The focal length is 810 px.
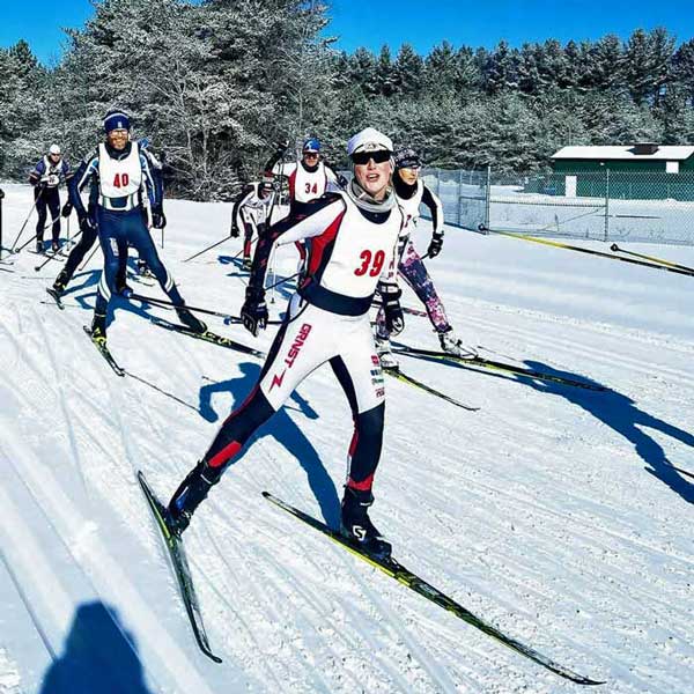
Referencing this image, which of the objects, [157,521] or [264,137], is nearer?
[157,521]

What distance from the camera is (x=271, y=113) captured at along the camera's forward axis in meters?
39.5

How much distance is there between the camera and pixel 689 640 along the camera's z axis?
3723 millimetres

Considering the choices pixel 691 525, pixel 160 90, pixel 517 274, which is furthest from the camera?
pixel 160 90

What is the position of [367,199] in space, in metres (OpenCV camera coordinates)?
(0.10, -0.75, 4.11)

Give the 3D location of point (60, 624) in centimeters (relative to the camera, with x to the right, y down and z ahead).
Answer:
(-126, 122, 357)

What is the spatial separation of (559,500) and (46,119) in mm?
52024

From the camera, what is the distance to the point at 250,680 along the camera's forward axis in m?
3.29

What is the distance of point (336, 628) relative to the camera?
3.67m

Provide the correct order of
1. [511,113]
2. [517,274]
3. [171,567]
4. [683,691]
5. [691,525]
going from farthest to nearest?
[511,113] > [517,274] > [691,525] > [171,567] > [683,691]

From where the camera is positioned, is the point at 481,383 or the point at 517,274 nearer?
the point at 481,383

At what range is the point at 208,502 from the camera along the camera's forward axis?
194 inches

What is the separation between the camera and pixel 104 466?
17.6 ft

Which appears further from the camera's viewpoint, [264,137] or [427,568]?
[264,137]

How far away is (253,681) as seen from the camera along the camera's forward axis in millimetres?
3277

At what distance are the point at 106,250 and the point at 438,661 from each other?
6.16 m

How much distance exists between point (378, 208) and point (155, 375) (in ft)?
13.8

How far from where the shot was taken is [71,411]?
6.45 meters

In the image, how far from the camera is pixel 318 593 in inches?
156

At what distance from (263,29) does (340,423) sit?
116 ft

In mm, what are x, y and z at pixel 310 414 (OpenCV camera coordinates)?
(-307, 569, 6832)

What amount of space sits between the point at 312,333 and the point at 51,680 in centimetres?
198

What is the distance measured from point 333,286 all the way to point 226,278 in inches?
386
